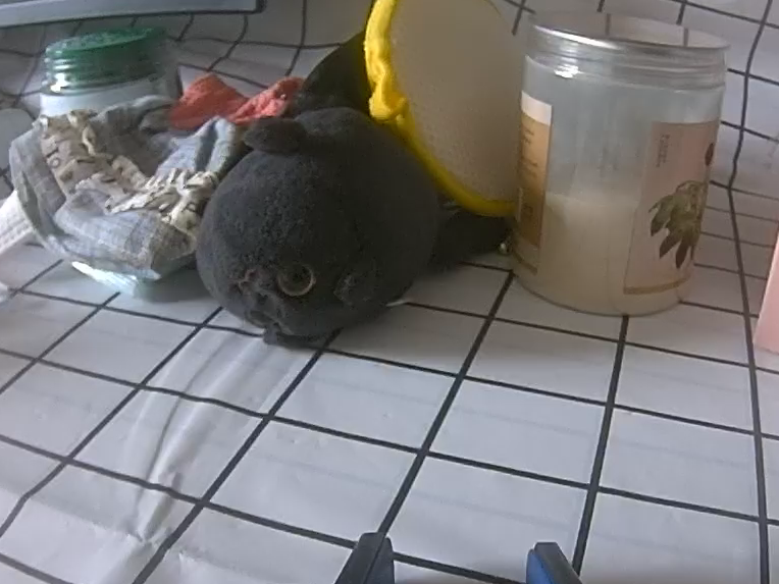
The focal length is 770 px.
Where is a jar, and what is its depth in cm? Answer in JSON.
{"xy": [622, 99], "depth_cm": 22.8}
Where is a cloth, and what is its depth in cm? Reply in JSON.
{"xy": [112, 192], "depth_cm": 25.7}
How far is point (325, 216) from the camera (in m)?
0.211
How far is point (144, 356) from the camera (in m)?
0.235
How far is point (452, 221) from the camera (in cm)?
28.5
